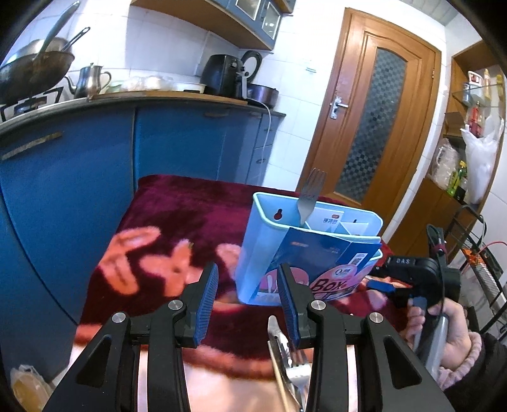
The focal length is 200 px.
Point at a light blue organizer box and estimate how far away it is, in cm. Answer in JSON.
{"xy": [265, 234], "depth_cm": 16.6}
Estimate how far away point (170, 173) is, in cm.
61.8
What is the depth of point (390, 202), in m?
1.26
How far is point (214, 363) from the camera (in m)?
0.15
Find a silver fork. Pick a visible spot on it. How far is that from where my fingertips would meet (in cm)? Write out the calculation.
Where the fingertips would meet: at (248, 267), depth ≈ 13.1 cm
Silver fork: at (312, 188), depth ≈ 20.9 cm
Ahead = object depth − fingertip depth = 20.9 − 13.1 = 7.8 cm
Right of the fingertips ≈ 7.1 cm
Down from the fingertips ≈ -6.7 cm
Total distance = √(ahead² + right² + down²) = √(7.8² + 7.1² + (-6.7)²) = 12.5 cm
